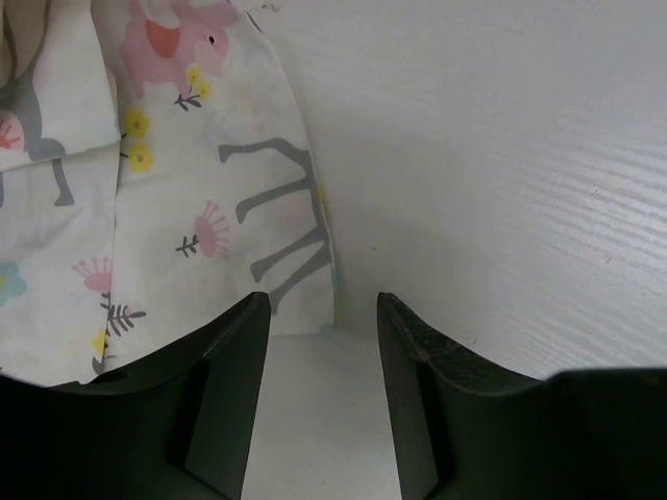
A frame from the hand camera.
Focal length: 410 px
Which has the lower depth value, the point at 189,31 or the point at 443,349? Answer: point at 443,349
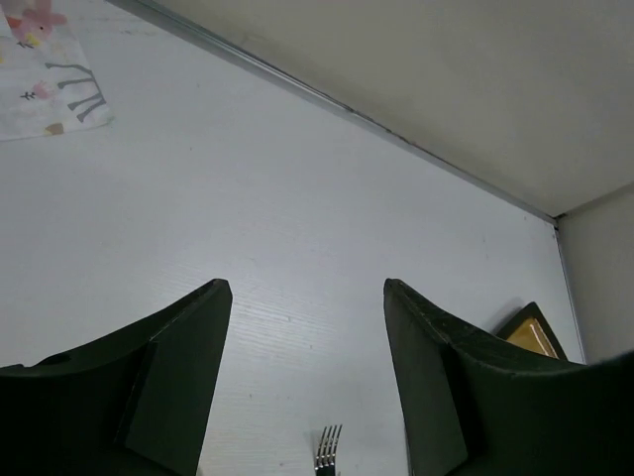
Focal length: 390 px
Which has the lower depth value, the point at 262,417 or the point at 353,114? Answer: point at 262,417
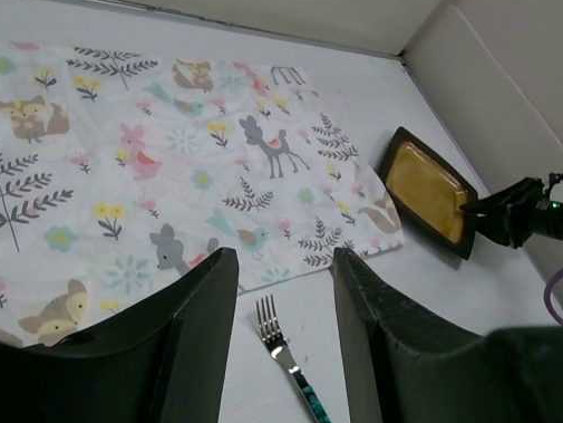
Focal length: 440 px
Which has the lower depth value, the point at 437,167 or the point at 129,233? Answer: point at 129,233
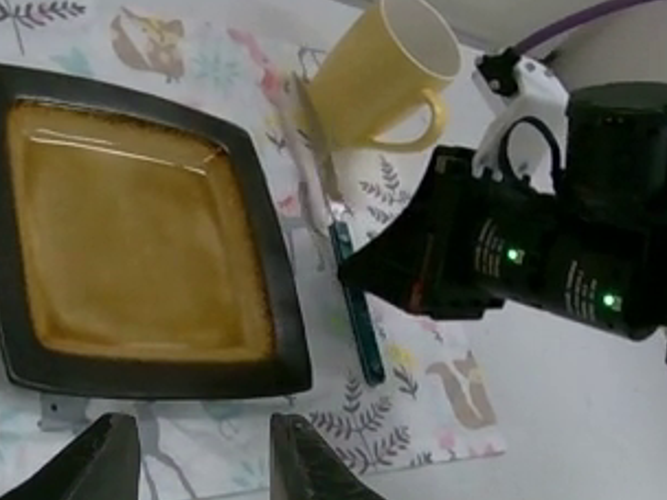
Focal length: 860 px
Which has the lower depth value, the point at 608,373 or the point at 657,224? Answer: point at 657,224
